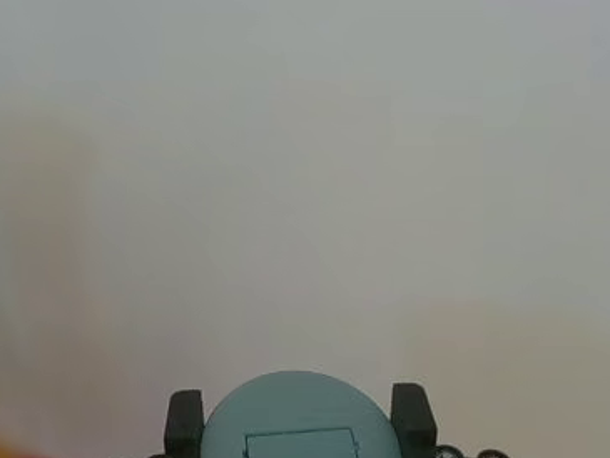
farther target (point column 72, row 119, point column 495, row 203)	point column 72, row 119
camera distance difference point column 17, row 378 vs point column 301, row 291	4.0 in
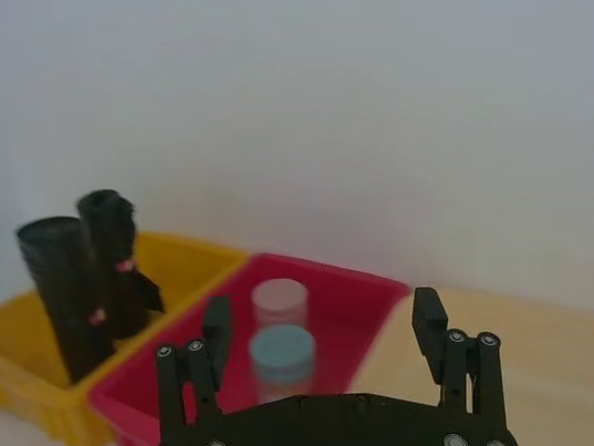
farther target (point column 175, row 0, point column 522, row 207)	point column 175, row 0
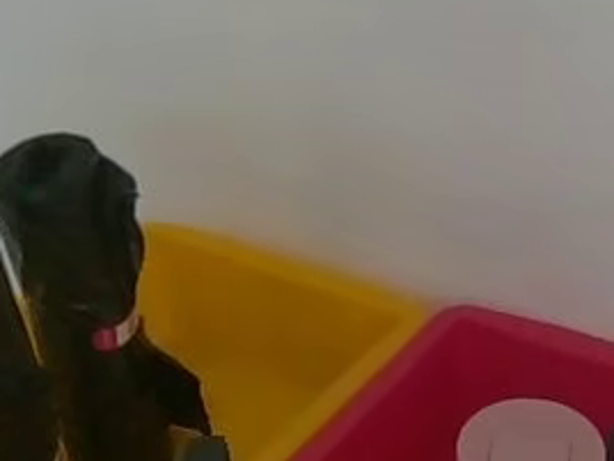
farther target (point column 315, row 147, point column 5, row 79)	point column 5, row 79
